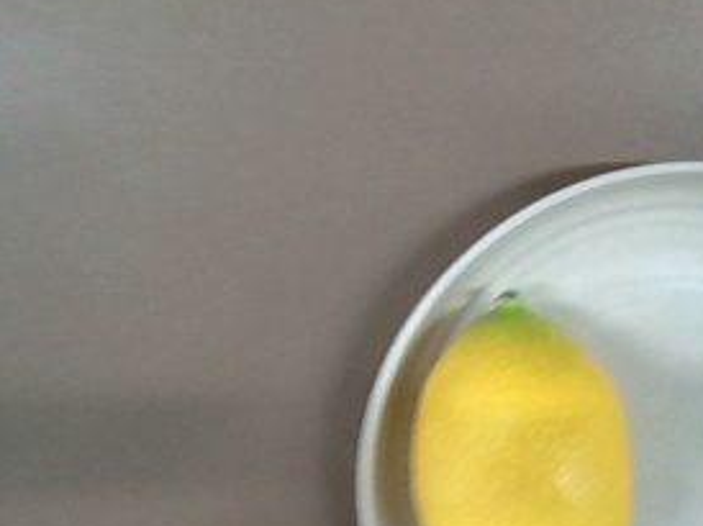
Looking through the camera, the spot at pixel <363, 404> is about 32.2cm away.
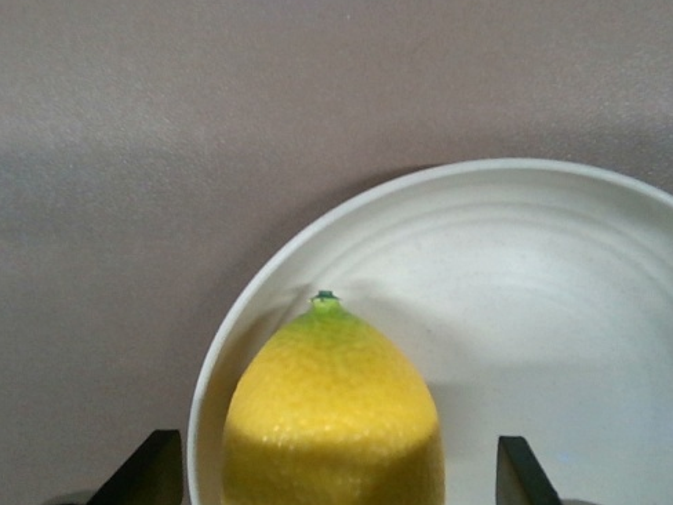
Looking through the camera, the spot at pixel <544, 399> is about 17.7cm away.
